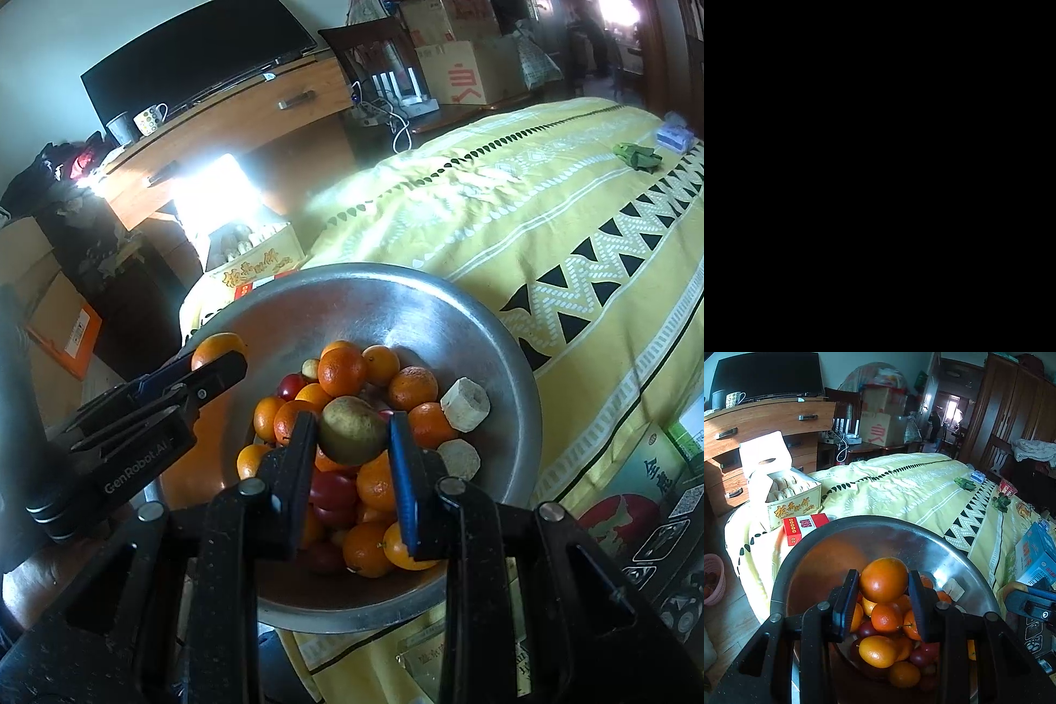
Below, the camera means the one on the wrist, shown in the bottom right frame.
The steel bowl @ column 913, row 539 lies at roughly 26.9 centimeters from the camera.
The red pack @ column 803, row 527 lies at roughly 26.9 centimeters from the camera.
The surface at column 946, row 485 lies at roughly 65.5 centimeters from the camera.
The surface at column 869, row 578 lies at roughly 10.5 centimeters from the camera.
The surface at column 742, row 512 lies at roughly 30.2 centimeters from the camera.
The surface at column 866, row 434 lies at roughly 145.5 centimeters from the camera.
